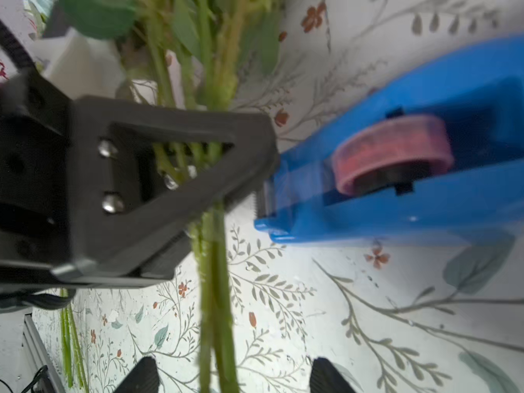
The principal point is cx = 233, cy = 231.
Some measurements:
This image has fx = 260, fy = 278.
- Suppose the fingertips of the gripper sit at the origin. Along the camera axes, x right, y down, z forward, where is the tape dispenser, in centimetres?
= (6.7, -5.8, -1.4)
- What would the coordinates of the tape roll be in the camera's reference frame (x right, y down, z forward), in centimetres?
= (5.2, -2.3, 8.4)
